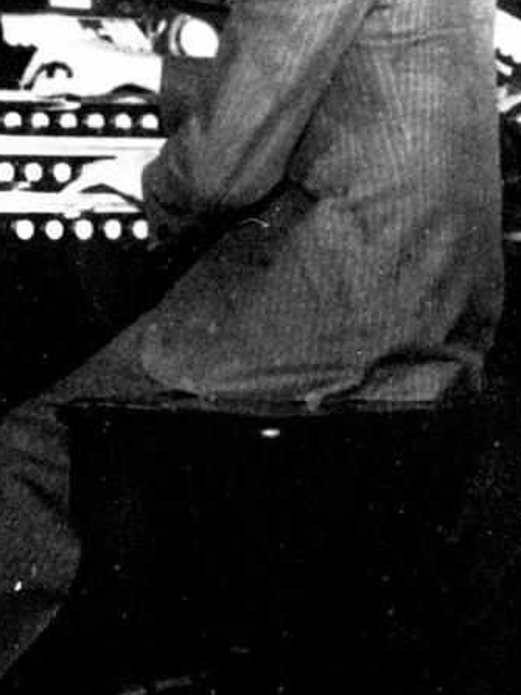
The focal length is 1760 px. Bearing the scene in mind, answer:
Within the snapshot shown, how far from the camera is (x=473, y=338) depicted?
2.13 m

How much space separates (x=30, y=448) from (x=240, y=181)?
380 mm

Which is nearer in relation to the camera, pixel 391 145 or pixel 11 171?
pixel 391 145

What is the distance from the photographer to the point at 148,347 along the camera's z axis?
2066 millimetres

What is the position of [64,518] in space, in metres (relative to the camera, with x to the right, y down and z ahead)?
(-0.22, 0.19, 1.96)

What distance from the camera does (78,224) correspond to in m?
2.70

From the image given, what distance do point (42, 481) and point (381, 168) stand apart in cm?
51

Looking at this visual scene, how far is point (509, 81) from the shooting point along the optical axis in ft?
9.97

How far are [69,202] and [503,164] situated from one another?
31.7 inches

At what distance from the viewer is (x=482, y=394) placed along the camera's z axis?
1894mm

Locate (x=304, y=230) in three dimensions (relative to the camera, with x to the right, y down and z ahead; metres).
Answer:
(0.05, -0.13, 1.98)

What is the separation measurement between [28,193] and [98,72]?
360 millimetres

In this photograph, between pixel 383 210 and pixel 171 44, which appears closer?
pixel 383 210

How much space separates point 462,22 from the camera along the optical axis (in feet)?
6.56

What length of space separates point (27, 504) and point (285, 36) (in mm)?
590

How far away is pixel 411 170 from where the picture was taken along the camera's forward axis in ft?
6.47

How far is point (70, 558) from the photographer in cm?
195

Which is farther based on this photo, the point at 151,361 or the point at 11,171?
the point at 11,171

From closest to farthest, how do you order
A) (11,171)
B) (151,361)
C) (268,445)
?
(268,445)
(151,361)
(11,171)

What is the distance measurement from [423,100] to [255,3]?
0.23 m

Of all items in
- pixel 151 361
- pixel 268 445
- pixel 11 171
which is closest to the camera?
pixel 268 445

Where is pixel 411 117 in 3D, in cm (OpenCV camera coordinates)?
(17, -26, 196)

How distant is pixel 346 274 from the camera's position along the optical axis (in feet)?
6.51
